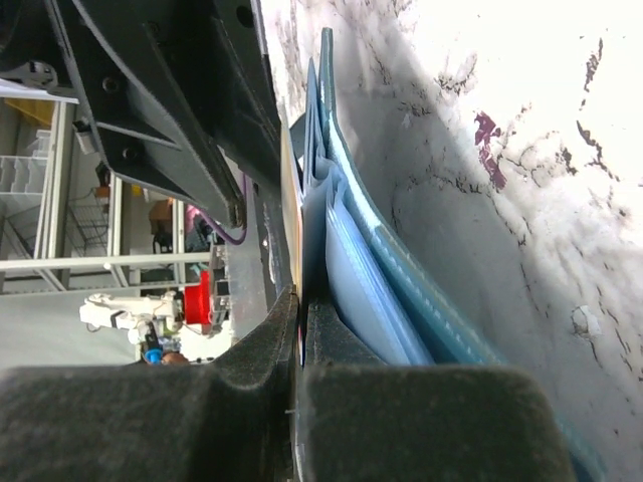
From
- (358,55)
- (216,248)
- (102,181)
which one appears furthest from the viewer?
(102,181)

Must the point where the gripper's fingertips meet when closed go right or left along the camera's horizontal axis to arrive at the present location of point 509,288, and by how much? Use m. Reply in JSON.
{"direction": "right", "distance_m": 0.059}

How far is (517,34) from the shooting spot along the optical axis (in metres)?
0.105

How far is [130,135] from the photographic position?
0.577 feet

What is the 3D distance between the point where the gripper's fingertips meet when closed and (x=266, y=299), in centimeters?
30.9

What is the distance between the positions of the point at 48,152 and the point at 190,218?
0.873 metres

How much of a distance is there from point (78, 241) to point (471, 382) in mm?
2582

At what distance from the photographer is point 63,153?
216.6 cm

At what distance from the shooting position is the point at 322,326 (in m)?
0.101

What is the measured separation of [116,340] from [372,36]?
8.824 feet

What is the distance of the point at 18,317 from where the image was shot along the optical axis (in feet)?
7.558

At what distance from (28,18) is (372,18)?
0.148 meters

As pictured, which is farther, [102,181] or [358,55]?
[102,181]

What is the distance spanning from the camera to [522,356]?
0.108 m

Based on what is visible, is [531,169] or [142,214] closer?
[531,169]

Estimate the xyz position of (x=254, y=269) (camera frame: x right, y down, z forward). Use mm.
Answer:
(-93, 34, 523)

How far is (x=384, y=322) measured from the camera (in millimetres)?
81

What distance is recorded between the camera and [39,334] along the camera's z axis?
7.582ft

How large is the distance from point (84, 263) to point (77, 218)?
420mm

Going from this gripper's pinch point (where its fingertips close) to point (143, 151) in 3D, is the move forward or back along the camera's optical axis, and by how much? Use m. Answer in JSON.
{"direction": "forward", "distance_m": 0.029}

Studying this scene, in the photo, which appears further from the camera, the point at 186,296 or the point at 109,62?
the point at 186,296

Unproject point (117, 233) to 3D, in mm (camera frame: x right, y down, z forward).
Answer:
(-1073, -54, 2021)

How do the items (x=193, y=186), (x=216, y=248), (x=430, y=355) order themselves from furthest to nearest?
(x=216, y=248)
(x=193, y=186)
(x=430, y=355)

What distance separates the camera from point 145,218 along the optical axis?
233.1 cm

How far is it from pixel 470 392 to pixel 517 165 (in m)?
0.092

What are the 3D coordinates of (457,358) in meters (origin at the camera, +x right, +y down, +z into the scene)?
(0.025, 0.022, 0.073)

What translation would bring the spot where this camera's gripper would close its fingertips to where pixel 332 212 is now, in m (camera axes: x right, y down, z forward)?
(0.008, -0.028, -0.046)
